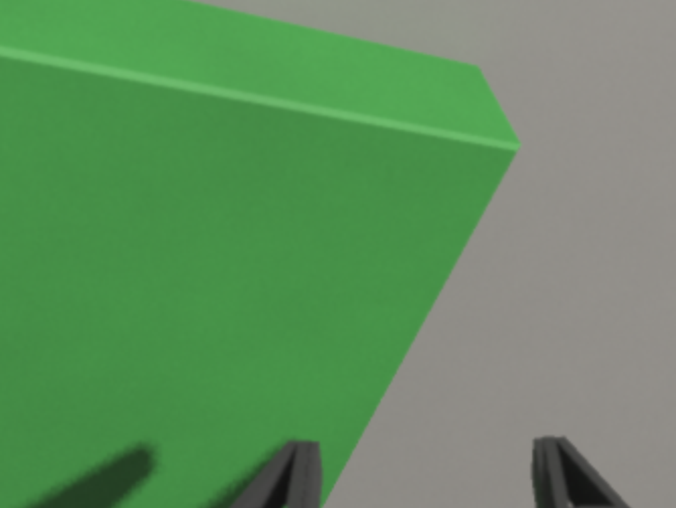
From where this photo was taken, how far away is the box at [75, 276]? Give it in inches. roughly 5.7 inches
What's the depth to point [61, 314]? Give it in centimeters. roughly 14.8 centimeters
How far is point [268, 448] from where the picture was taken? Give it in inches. roughly 7.3 inches
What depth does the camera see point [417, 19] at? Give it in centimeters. roughly 15.2 centimeters
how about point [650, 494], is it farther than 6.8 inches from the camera yes
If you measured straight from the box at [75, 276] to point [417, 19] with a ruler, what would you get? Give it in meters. roughly 0.068 meters
